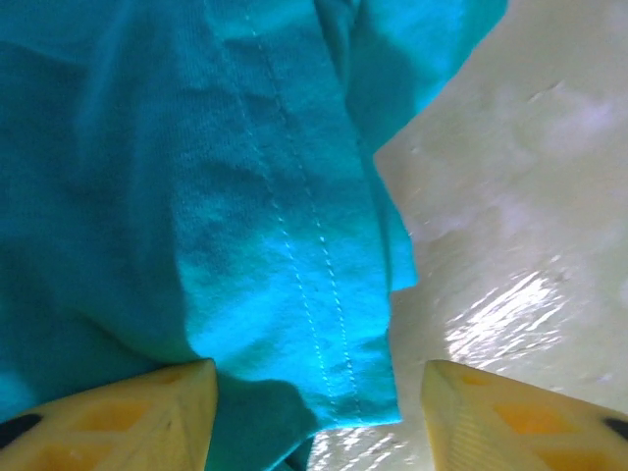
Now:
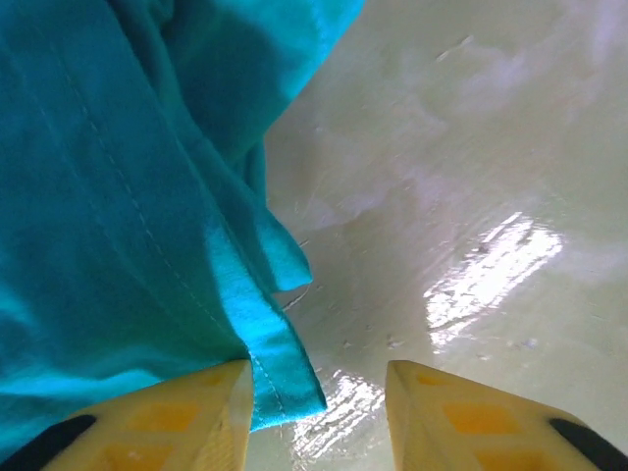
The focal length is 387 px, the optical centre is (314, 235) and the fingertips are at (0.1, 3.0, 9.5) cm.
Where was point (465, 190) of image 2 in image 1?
[547, 221]
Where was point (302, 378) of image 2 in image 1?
[387, 386]
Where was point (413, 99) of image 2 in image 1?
[505, 132]
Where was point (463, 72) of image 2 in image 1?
[553, 112]
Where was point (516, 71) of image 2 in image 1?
[603, 117]
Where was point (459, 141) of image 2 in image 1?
[545, 175]
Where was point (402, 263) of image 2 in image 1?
[482, 285]
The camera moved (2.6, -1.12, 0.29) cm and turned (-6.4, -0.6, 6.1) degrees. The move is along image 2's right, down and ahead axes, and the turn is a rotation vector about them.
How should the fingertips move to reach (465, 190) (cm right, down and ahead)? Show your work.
In image 1: (547, 221)
Lens distortion: small
Corrected for the turn = (547, 221) rotated by (6.4, 0.6, -6.1) degrees = (551, 152)
Disparity in x = 551 − 465 = 86 px
Pixels from centre = 551 − 314 = 237 px
Depth = (focal length × move right − pixels from centre × move ahead) / disparity = (387 × 2.6 − 237 × 0.29) / 86 = (1006.2 − 68.73) / 86 = 937.47 / 86 = 10.9 cm
Right of the camera = (x − centre x) × depth / focal length = (465 − 314) × 10.9 / 387 = 4.3 cm
Down from the camera = (y − centre y) × depth / focal length = (190 − 235) × 10.9 / 387 = -1.3 cm
From the fingertips = (right, down, depth) − fingertips = (4.3, -1.3, 10.9) − (0.1, 3.0, 9.5) = (4.2, -4.3, 1.4) cm
Between the fingers? no
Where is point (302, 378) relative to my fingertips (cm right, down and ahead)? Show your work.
In image 1: (387, 386)
Lens distortion: small
Corrected for the turn = (387, 386) rotated by (6.4, 0.6, -6.1) degrees = (401, 330)
Disparity in x = 401 − 302 = 99 px
Pixels from centre = 401 − 314 = 87 px
Depth = (focal length × move right − pixels from centre × move ahead) / disparity = (387 × 2.6 − 87 × 0.29) / 99 = (1006.2 − 25.23) / 99 = 980.97 / 99 = 9.9 cm
Right of the camera = (x − centre x) × depth / focal length = (302 − 314) × 9.9 / 387 = -0.3 cm
Down from the camera = (y − centre y) × depth / focal length = (378 − 235) × 9.9 / 387 = 3.7 cm
From the fingertips = (right, down, depth) − fingertips = (-0.3, 3.7, 9.9) − (0.1, 3.0, 9.5) = (-0.4, 0.7, 0.4) cm
Between the fingers? yes
